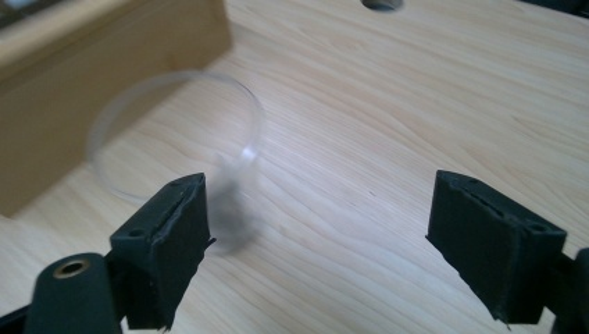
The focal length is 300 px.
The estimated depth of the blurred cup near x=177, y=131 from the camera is 0.246 meters.
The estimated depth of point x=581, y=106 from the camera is 0.256 meters.
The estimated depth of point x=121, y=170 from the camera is 0.226 meters.
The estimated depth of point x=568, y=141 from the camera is 0.236 meters.
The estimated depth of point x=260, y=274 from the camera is 0.184 meters.
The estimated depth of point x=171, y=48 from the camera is 0.245 meters.
